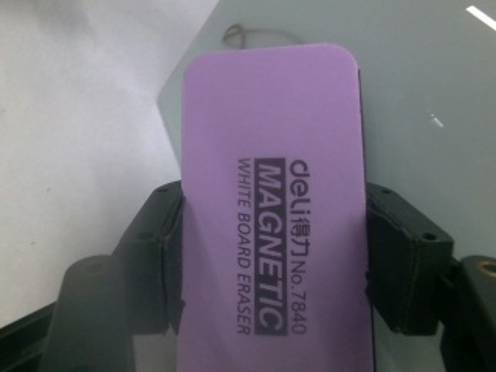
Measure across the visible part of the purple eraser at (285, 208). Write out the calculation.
Actual size ≈ 4.4 cm
Edges: (185, 208), (365, 208)
Apparent size = 365 - 185 = 180 px
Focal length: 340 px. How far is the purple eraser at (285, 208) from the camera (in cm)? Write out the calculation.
Distance from the camera = focal length * actual size / apparent size = 340 * 4.4 / 180 = 8.3 cm
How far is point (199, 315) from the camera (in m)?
0.085
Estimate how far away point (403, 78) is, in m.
0.101
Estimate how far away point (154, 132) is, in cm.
19.1
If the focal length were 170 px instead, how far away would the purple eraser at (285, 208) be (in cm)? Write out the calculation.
Distance from the camera = focal length * actual size / apparent size = 170 * 4.4 / 180 = 4.2 cm
